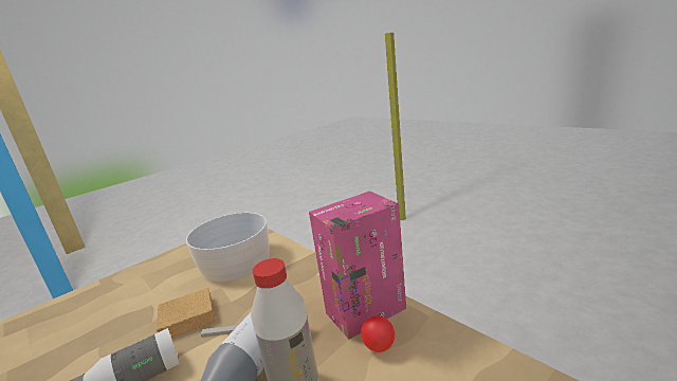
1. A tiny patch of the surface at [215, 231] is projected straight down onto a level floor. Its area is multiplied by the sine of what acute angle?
5 deg
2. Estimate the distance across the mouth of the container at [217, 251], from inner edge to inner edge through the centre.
135 mm
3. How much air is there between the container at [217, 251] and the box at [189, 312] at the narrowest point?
37 mm
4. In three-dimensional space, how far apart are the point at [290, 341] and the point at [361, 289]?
123 mm
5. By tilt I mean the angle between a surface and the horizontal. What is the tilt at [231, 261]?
84 deg
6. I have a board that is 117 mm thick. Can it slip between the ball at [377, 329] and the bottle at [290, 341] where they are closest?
no
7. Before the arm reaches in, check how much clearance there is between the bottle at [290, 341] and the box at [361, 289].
59 mm
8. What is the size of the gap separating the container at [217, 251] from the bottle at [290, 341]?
220 mm
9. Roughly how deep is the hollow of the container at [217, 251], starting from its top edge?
66 mm
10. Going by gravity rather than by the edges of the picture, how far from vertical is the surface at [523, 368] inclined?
90 deg
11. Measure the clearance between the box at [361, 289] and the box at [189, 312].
159 mm
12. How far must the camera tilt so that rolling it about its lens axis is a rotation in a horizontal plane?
69 deg
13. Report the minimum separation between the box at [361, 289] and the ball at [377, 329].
12 mm
